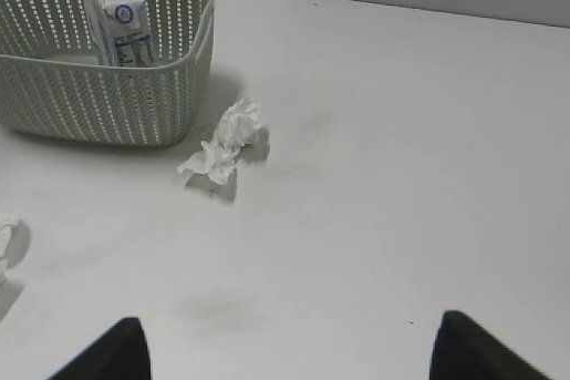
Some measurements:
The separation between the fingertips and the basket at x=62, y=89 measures 36.5 centimetres.
